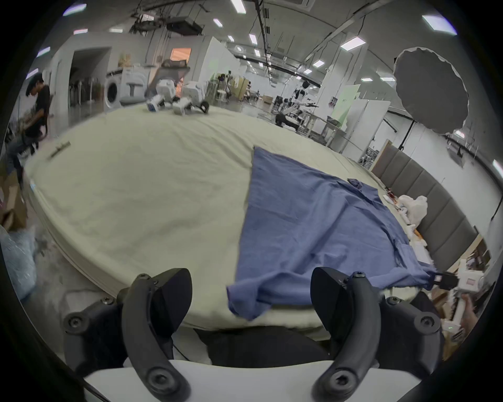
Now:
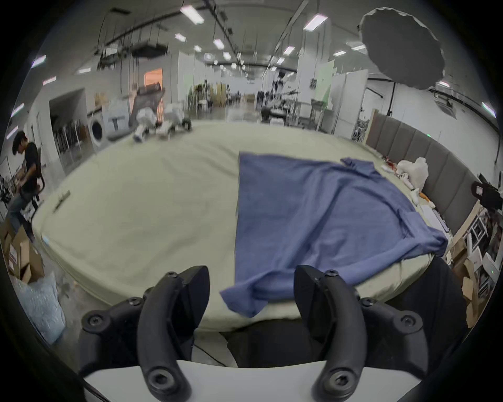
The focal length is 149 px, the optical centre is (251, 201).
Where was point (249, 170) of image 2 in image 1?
[262, 165]
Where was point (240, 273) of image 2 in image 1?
[243, 270]
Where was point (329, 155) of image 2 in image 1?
[337, 172]
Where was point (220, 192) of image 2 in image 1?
[230, 180]
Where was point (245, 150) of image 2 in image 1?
[259, 145]
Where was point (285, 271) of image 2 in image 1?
[294, 274]
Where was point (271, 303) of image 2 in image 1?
[272, 308]
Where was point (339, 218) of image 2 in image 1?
[342, 234]
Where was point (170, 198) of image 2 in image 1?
[176, 172]
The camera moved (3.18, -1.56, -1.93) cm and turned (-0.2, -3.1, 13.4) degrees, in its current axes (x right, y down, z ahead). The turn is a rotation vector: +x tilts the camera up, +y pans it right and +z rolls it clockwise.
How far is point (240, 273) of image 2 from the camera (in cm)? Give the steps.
Match in image 1: (243, 270)
Lens distortion: too large to triangulate
Estimated depth ~ 18.1 cm
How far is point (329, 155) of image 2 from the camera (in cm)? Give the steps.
Match in image 1: (337, 172)
Lens distortion: too large to triangulate
Estimated depth ~ 60.9 cm
